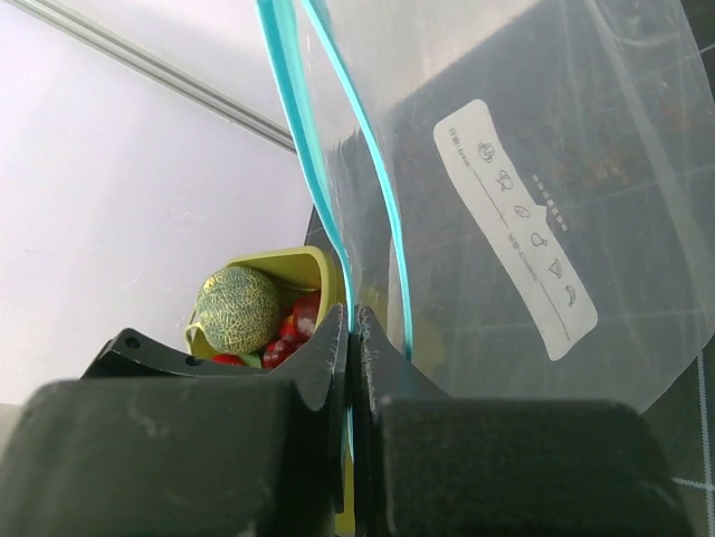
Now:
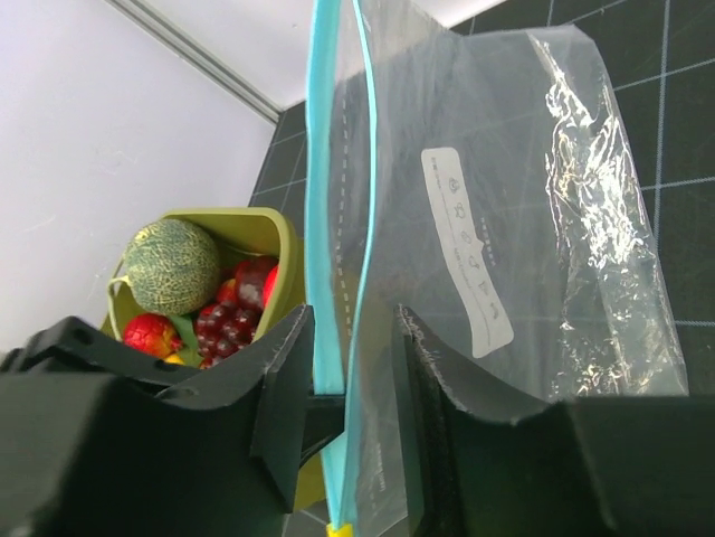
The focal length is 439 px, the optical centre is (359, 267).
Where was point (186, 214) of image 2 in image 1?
[244, 260]
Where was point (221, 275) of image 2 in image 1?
[281, 313]
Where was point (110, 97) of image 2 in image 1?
[176, 168]
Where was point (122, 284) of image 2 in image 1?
[197, 330]
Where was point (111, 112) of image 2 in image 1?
[177, 180]
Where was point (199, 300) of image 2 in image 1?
[263, 337]
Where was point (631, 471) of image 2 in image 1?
on the gripper
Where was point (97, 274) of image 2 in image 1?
[178, 324]
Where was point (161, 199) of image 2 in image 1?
[226, 251]
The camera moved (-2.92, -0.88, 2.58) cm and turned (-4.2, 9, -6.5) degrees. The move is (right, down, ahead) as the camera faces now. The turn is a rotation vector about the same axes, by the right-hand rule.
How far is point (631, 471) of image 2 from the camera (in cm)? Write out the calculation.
Same point in image 1: it moves with the camera, so can't triangulate
Depth ≈ 3.1 cm
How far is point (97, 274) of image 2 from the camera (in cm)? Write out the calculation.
Same point in image 1: (178, 324)
Lens distortion: small
With the camera's turn undone = (178, 324) rotated by (4.2, -9, 6.5) degrees = (88, 268)
Shift in x = 88 - 97 = -9 px, too small to triangulate
Depth ≈ 67.8 cm
